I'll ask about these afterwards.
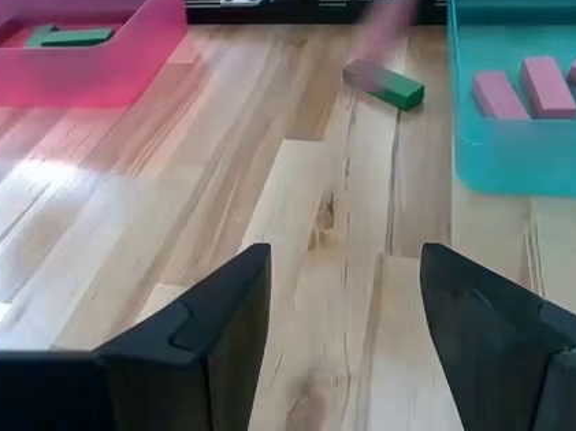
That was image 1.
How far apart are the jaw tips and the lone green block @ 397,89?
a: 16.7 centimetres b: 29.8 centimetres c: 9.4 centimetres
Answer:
b
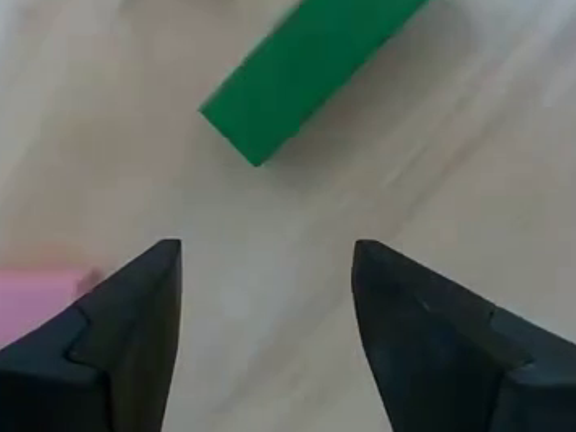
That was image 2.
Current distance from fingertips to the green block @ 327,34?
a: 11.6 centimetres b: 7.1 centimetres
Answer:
b
